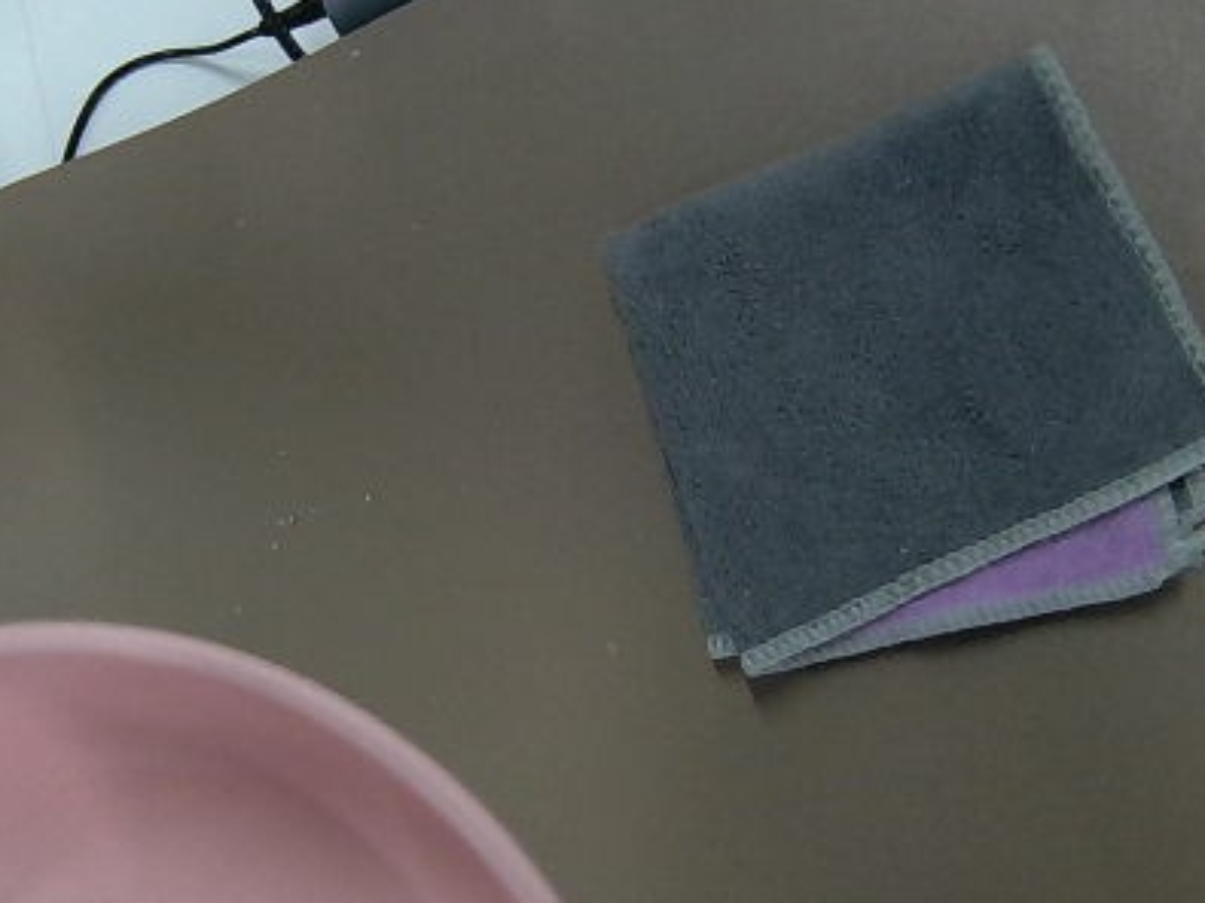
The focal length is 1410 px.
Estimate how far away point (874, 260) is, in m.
0.348
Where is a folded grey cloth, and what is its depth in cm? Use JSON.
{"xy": [928, 352], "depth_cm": 34.1}
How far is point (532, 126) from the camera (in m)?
0.397
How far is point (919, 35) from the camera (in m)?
0.359
